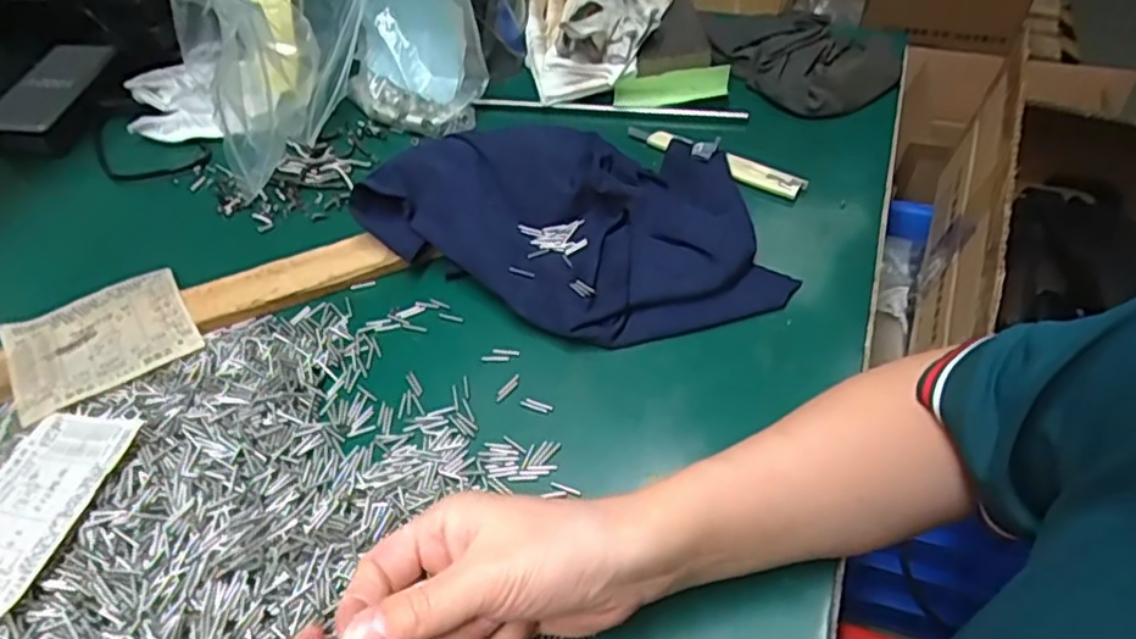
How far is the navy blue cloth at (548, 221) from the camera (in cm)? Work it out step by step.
Edges: (361, 227), (796, 279)
True size ≈ 30.4 cm
Size in pixels = √((796 − 361)² + (279 − 227)²) = 438 px
Focal length ≈ 720 px
Distance = focal length × true size / size in pixels = 720 × 30.4 / 438 = 50.0 cm
